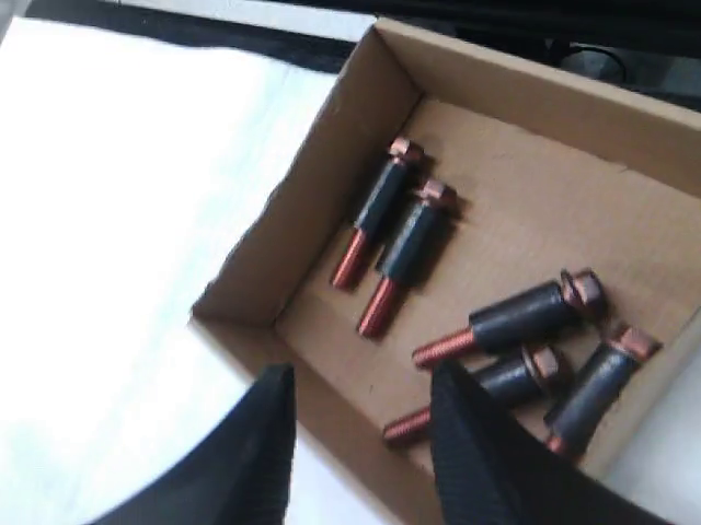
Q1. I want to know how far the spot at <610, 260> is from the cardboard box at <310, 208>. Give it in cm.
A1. About 12.4 centimetres, straight-line.

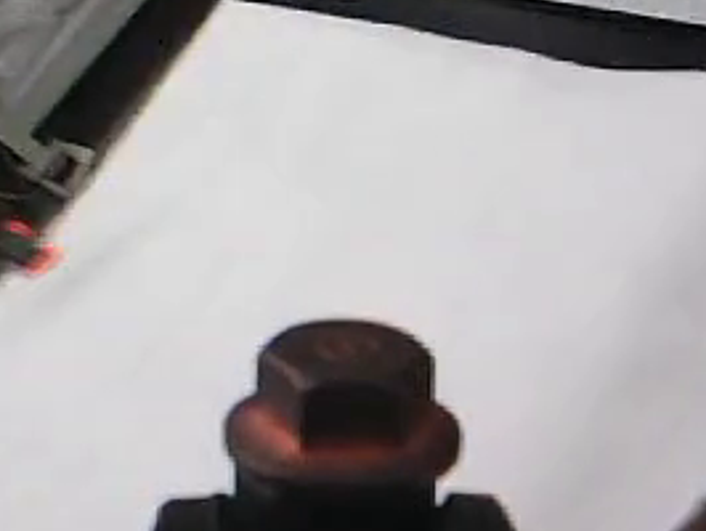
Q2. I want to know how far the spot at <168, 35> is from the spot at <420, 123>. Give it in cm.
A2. About 224.4 centimetres, straight-line.

